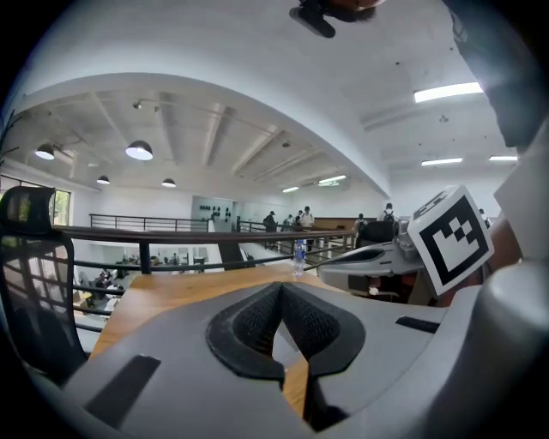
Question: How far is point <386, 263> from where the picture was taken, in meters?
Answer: I'd say 0.107 meters.

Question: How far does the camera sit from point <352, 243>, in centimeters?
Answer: That's 204.4 centimeters.

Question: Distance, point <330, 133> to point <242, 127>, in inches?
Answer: My estimate is 107.7 inches.

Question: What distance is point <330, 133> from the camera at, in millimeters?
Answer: About 1604 millimeters from the camera.

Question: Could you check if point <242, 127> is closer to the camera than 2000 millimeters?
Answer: no

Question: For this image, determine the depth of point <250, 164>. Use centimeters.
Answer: Maybe 518.5 centimeters.

